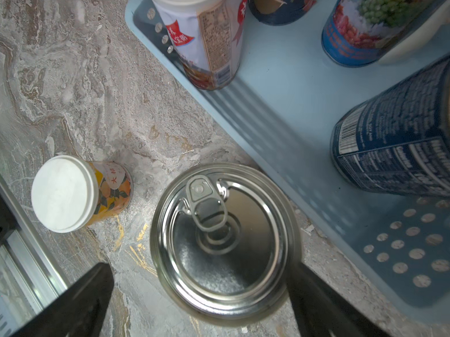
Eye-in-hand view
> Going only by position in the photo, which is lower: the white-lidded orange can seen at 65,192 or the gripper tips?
the gripper tips
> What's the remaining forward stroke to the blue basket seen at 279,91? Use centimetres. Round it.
16
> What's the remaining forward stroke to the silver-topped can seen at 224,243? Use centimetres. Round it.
2
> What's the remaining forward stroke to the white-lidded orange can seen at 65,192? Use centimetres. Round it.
8
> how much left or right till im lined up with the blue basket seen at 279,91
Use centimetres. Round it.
right by 8
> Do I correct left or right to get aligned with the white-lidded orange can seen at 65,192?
left
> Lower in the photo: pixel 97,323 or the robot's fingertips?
pixel 97,323
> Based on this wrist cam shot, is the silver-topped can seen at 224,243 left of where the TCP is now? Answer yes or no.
no
